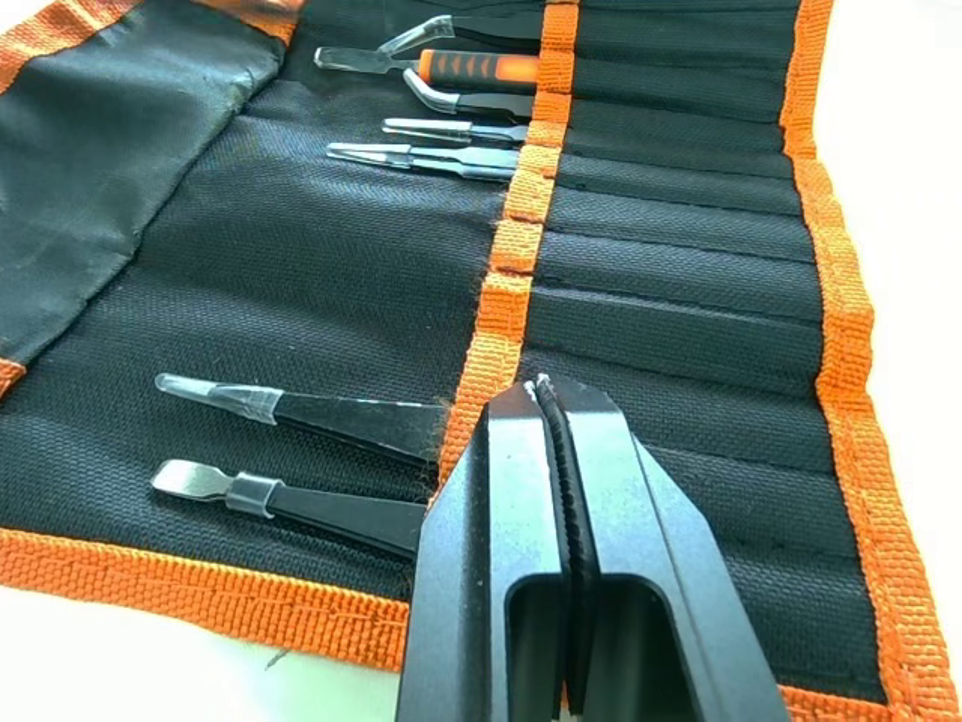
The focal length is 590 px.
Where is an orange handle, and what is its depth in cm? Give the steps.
Location: (466, 71)
Opposite edges: (418, 67), (537, 75)
Apparent size = sqrt((537 - 418)^2 + (75 - 67)^2) = 119 px
Physical size ≈ 3.3 cm
Distance = focal length * physical size / apparent size = 590 * 3.3 / 119 = 16.4 cm
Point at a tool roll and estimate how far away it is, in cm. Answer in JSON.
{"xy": [659, 259], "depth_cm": 12.8}
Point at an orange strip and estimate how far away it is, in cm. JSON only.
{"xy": [913, 661], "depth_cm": 8.1}
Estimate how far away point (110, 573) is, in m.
0.091
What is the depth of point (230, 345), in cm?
11.6
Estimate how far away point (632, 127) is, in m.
0.155
